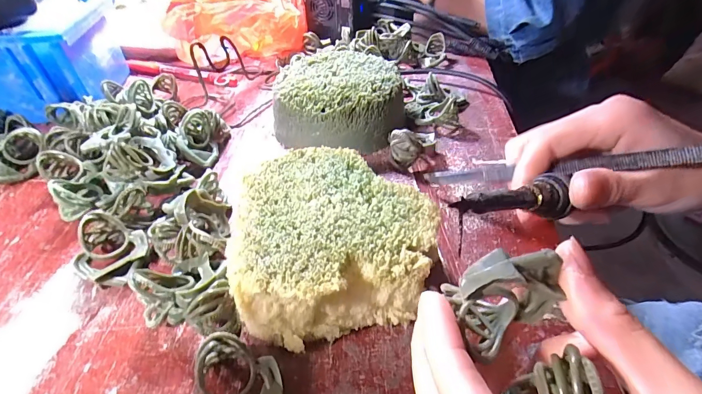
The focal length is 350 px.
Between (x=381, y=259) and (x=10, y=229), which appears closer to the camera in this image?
(x=381, y=259)

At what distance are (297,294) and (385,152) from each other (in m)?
0.161

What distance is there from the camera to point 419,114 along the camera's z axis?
0.988 ft

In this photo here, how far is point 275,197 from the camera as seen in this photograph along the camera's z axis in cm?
18.0

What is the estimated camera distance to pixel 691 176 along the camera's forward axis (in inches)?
6.61

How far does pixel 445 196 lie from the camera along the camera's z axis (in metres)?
0.237

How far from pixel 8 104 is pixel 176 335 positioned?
289mm

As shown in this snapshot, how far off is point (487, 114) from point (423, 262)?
0.696 feet

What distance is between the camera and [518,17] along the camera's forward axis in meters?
0.388

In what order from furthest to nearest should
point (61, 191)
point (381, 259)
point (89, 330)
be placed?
1. point (61, 191)
2. point (89, 330)
3. point (381, 259)

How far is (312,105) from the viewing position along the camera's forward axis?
25.4 centimetres

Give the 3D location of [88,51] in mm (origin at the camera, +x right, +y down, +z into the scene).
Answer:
(-232, -129, 310)

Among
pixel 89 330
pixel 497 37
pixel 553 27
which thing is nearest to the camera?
pixel 89 330

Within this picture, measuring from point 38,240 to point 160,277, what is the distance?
0.106m

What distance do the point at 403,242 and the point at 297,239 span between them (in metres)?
0.048

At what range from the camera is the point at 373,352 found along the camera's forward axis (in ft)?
0.531

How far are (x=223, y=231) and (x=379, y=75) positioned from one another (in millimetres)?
164

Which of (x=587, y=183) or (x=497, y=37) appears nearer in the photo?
(x=587, y=183)

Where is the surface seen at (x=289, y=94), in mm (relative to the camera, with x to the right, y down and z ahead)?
(-46, -76, 261)

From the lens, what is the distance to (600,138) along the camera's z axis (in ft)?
0.584

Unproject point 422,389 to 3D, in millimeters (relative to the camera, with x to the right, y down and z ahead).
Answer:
(23, 61, 111)

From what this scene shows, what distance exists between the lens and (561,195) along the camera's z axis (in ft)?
0.543

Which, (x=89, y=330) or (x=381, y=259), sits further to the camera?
(x=89, y=330)
